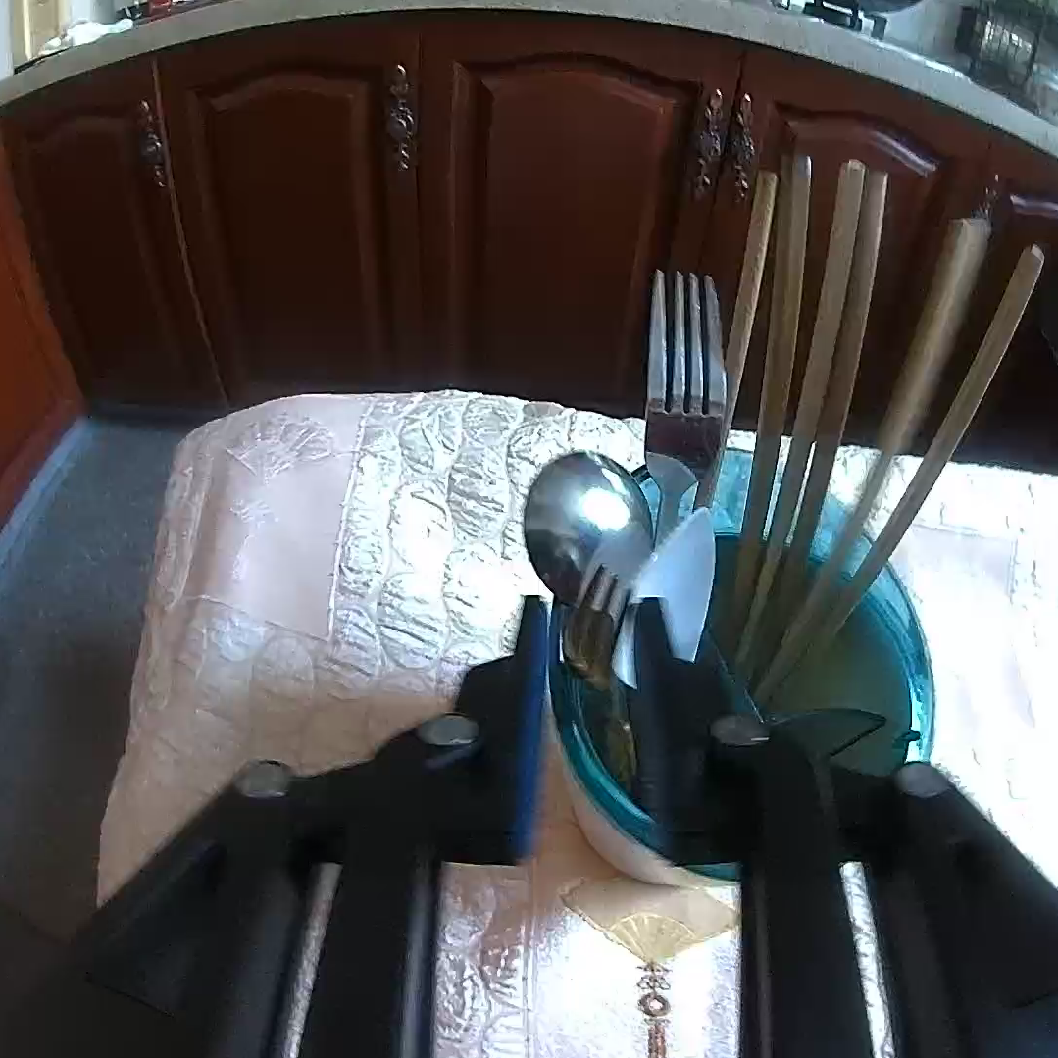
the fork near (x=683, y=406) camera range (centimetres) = 16.2
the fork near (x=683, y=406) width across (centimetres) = 2.2
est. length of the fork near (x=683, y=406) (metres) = 0.065
